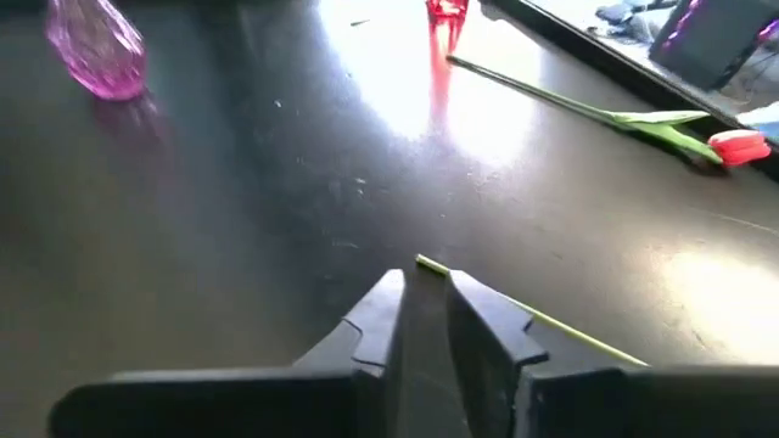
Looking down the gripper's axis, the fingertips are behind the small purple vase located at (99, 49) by 0.23 metres.
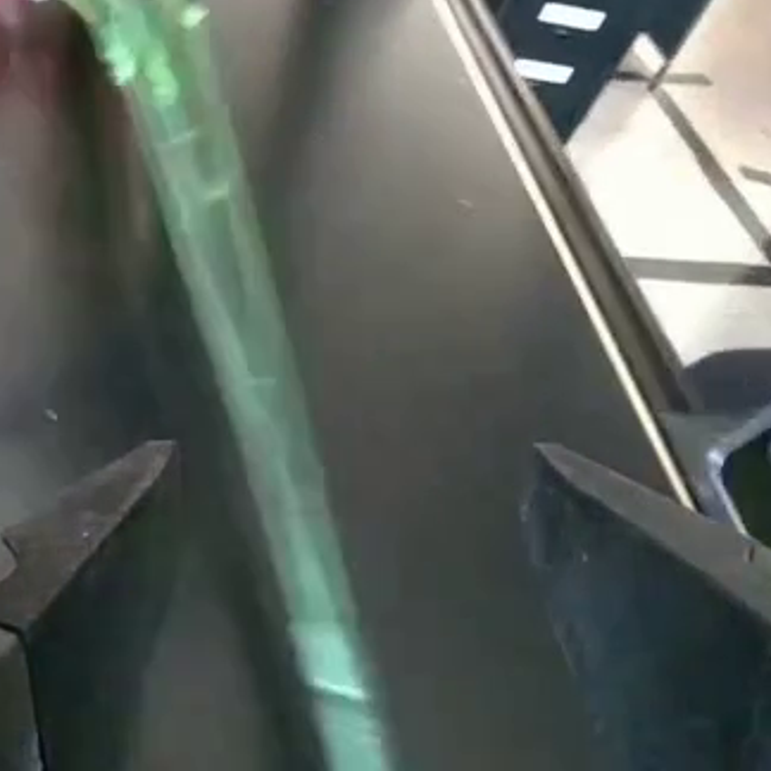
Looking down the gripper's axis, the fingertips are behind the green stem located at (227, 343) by 0.08 metres.
